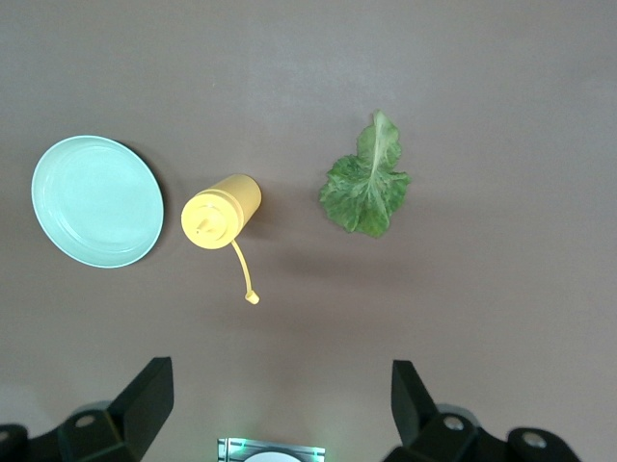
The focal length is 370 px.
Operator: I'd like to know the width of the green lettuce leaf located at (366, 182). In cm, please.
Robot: approximately 14 cm
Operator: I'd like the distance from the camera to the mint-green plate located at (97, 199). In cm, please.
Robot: approximately 56 cm
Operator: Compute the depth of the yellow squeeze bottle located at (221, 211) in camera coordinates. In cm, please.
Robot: approximately 39 cm
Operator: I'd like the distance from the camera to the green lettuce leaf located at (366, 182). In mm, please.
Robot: approximately 524 mm
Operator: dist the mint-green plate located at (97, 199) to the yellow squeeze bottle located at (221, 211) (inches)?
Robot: approximately 11 in
